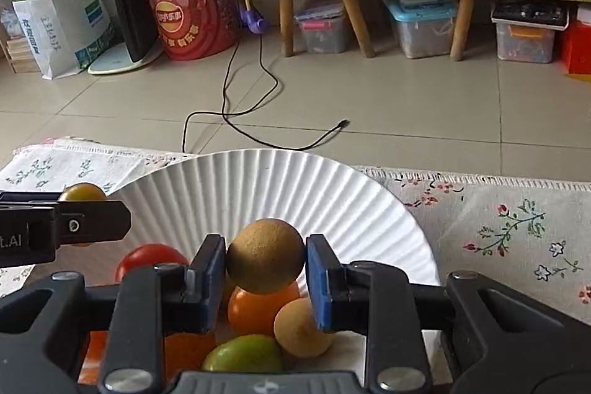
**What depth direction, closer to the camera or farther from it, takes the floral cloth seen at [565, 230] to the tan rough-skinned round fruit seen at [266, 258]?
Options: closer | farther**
closer

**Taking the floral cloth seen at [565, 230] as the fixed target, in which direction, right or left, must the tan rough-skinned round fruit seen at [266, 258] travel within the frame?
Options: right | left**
right

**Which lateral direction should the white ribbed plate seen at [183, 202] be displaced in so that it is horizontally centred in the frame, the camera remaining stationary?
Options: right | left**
right

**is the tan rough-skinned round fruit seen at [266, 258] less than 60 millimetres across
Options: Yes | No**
Yes

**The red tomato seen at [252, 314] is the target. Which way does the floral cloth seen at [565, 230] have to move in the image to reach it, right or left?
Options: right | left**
left

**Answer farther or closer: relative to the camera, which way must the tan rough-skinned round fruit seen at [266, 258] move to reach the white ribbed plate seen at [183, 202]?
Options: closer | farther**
farther

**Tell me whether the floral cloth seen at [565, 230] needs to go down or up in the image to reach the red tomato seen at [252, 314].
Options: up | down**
down

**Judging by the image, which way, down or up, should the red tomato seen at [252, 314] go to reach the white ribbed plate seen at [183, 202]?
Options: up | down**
up

